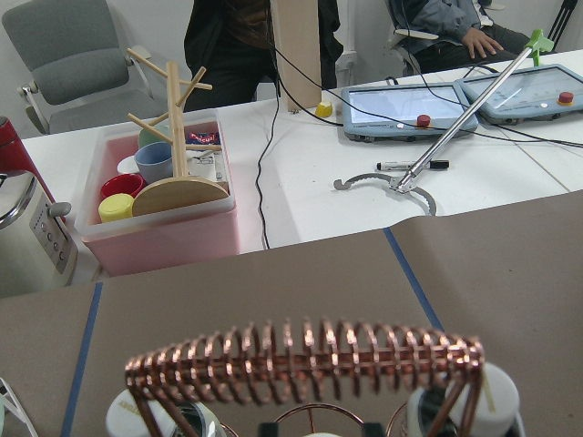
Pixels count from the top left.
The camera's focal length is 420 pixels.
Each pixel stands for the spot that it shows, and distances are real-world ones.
| the spot at x=389, y=393 distance from the spot at x=263, y=123 | 0.80 m |
| the spot at x=526, y=28 camera depth | 2.49 m |
| extra camera distance the spot at x=136, y=76 compared to the spot at x=263, y=123 | 1.03 m |
